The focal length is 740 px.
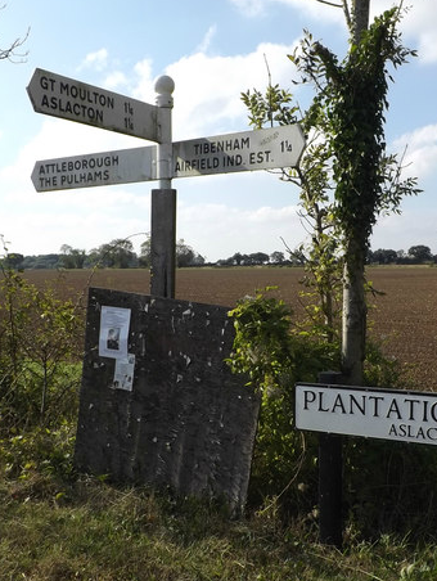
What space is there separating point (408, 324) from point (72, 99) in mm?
24258

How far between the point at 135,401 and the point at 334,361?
58.9 inches

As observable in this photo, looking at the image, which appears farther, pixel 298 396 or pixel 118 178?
pixel 118 178

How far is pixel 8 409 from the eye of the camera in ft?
22.1

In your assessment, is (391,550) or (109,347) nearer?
(391,550)

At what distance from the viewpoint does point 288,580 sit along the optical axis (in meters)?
3.72

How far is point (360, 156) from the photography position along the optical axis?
15.1 feet

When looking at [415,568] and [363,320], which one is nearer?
[415,568]

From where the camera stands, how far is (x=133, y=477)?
527 cm

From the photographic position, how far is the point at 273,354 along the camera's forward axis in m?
4.56

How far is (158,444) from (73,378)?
2582 mm

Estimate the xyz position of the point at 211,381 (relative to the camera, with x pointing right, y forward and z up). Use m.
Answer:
(-0.04, 4.92, -0.61)

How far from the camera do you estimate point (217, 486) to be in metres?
4.76

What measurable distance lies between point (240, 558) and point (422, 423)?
1.23 meters

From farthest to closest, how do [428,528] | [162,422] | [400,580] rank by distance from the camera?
[162,422], [428,528], [400,580]

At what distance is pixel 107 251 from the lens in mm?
6973

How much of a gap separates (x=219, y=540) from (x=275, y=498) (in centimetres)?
56

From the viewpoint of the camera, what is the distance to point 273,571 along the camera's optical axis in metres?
3.80

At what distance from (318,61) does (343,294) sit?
1.58 m

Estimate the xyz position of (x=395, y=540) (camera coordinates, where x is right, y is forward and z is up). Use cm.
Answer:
(102, 417, -145)

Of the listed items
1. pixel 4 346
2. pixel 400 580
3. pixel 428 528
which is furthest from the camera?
pixel 4 346

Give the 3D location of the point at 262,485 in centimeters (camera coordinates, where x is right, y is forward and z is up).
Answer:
(30, 484, -129)

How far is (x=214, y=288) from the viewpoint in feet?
170
